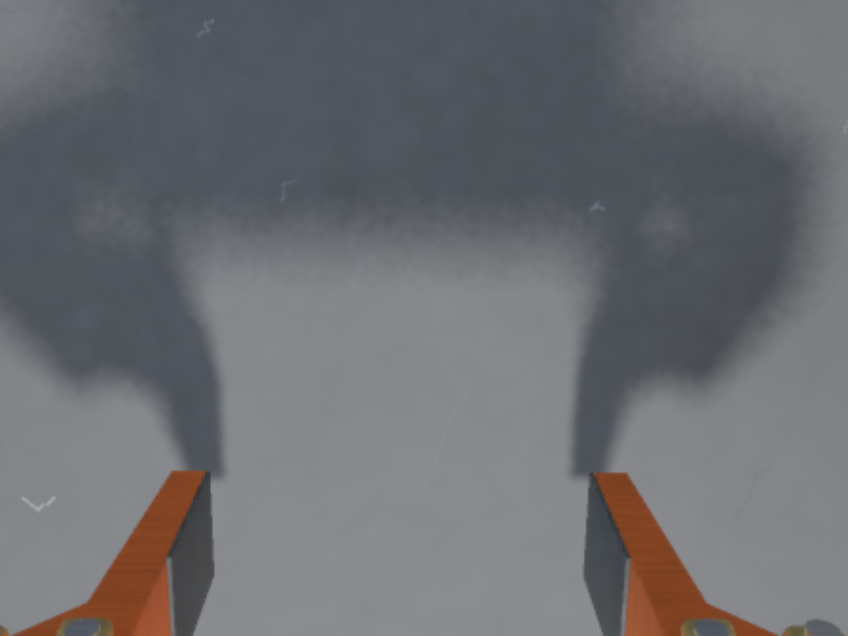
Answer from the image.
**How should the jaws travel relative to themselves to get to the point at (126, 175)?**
5.4 centimetres to the left, 6.4 centimetres up, 2.0 centimetres forward.

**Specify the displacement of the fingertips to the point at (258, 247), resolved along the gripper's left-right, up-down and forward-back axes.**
2.8 centimetres to the left, 5.0 centimetres up, 2.1 centimetres forward.

